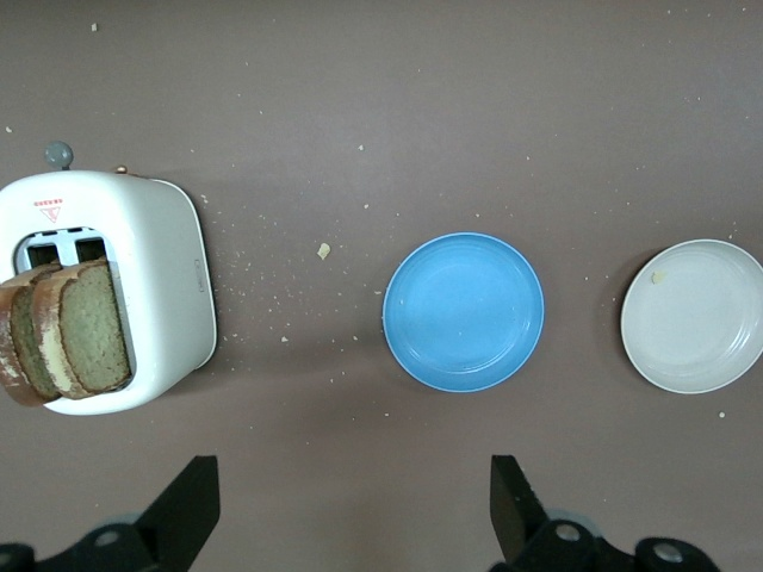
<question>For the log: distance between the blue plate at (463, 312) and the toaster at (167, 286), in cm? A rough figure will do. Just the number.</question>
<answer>34</answer>
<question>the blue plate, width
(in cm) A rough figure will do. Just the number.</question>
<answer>20</answer>
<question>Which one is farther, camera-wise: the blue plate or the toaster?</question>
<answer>blue plate</answer>
